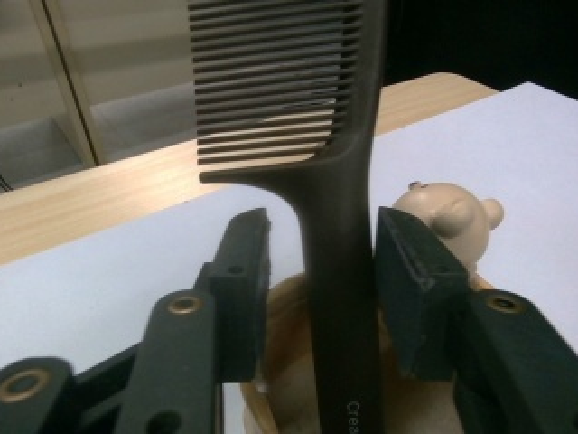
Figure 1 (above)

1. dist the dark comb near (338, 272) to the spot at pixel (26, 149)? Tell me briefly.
About 173.9 centimeters apart.
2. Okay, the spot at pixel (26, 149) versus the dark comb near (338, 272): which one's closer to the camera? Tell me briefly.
The closer one is the dark comb near (338, 272).
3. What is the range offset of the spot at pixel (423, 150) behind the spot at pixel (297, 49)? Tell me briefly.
The spot at pixel (423, 150) is 22.7 centimeters farther back.
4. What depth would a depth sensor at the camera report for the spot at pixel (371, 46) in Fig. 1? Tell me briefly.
Maybe 8.1 centimeters.
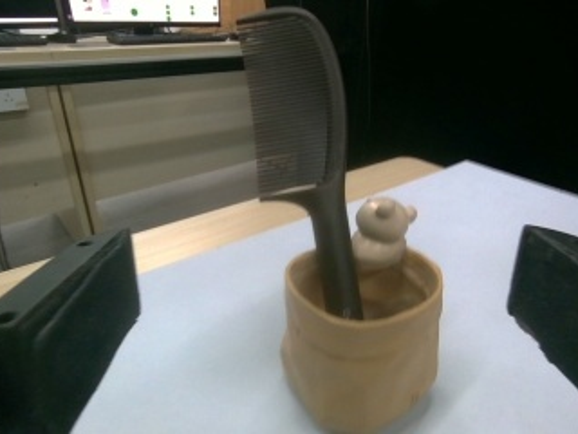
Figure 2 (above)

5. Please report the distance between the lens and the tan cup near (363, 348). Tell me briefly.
It's about 16.3 centimeters away.
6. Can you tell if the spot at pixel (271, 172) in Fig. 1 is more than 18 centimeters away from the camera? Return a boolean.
false
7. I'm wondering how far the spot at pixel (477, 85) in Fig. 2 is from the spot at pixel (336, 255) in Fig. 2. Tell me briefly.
Close to 109.1 centimeters.
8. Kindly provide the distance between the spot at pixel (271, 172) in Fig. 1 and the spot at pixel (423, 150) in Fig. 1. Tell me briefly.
They're about 25.5 centimeters apart.
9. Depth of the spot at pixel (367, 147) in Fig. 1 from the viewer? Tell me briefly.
It's 8.4 centimeters away.
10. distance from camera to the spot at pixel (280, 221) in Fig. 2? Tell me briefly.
Roughly 42.9 centimeters from the viewpoint.
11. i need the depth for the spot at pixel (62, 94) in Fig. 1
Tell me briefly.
About 116.6 centimeters.
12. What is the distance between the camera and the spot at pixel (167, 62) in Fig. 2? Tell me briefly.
Estimated at 95.3 centimeters.
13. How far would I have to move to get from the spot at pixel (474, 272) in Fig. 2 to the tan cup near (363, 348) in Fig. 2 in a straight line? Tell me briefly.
I'd say 20.3 centimeters.
